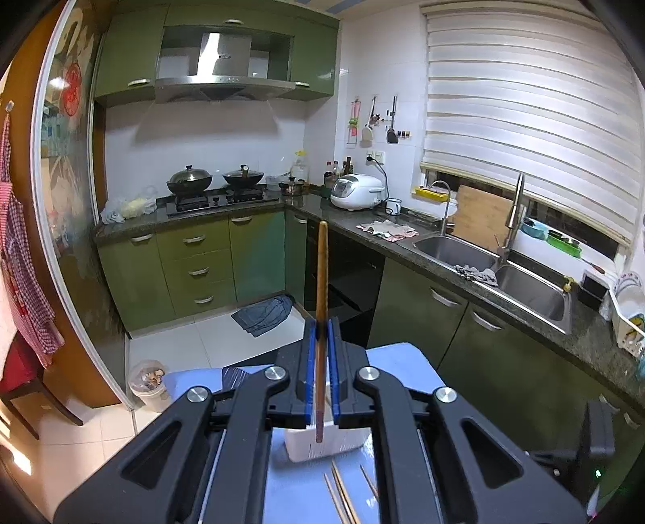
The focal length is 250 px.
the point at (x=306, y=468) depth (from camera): 30.8cm
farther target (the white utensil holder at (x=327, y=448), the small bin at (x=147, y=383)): the small bin
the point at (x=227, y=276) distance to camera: 161.0cm
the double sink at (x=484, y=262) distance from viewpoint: 92.7cm
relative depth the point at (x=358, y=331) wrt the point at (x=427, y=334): 39.0cm
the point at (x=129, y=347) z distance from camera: 126.4cm
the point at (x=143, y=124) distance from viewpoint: 124.6cm
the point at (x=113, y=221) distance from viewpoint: 115.6cm
